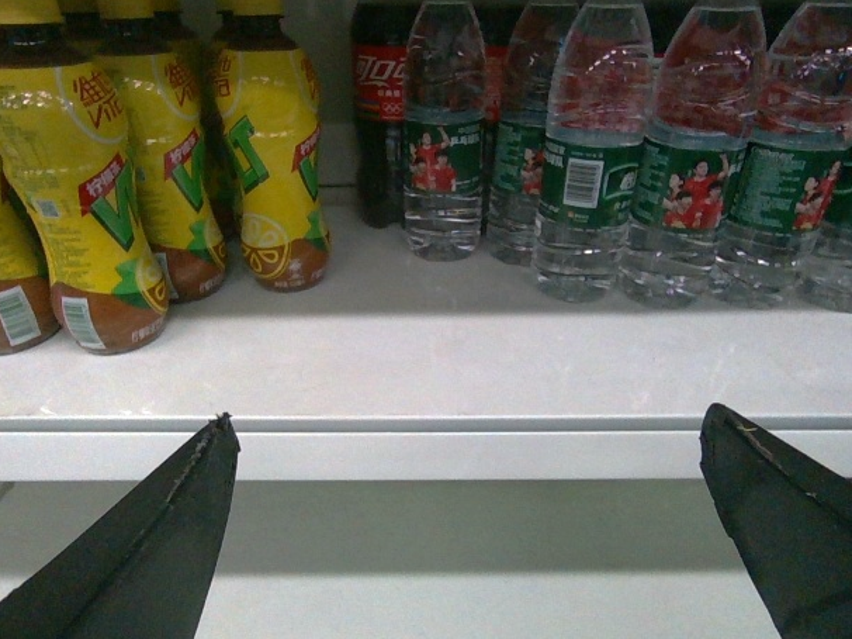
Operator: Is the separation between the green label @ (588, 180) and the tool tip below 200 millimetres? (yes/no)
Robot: no
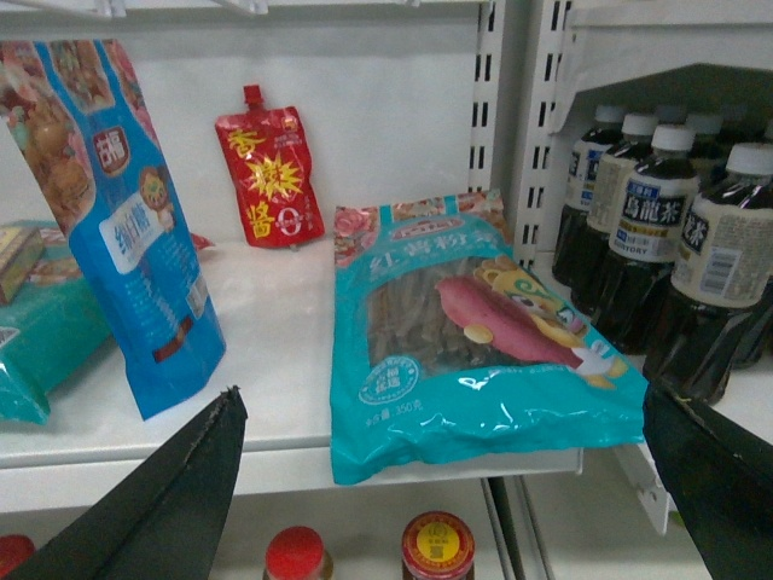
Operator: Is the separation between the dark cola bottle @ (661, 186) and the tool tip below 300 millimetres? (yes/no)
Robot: no
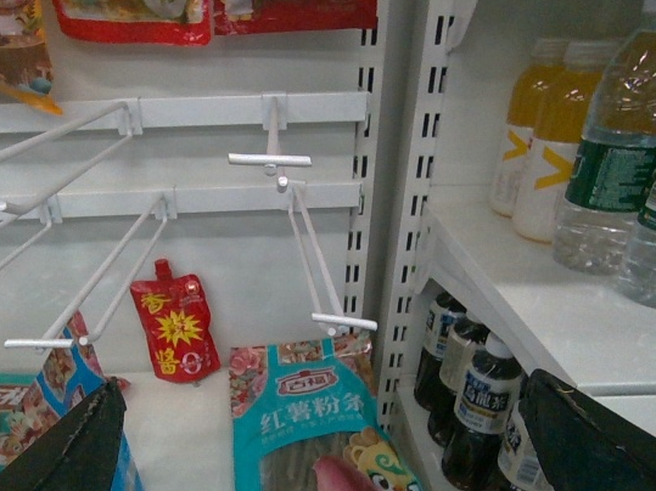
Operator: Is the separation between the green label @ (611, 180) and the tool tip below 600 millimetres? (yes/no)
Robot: yes
